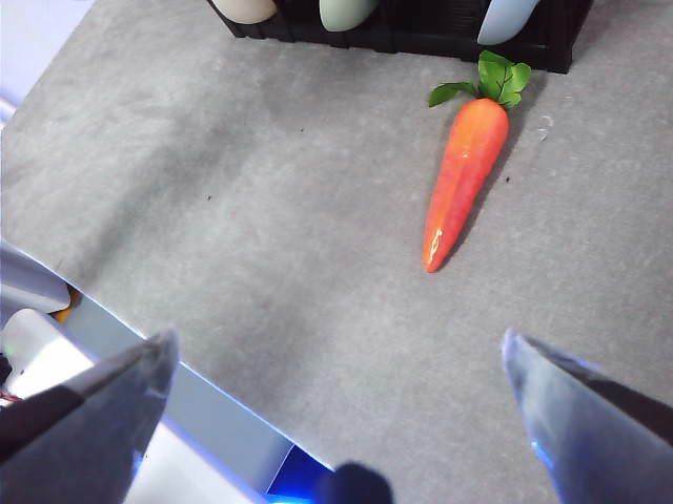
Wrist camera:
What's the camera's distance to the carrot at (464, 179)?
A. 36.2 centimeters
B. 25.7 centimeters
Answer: A
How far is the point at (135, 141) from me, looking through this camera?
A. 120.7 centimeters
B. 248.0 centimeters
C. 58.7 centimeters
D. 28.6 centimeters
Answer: C
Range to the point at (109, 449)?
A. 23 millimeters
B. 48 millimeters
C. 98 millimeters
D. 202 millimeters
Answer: C
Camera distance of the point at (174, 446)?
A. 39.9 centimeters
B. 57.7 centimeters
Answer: A
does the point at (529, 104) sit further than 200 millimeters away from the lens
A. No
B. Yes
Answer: B
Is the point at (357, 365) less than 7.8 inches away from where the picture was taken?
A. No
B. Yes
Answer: A
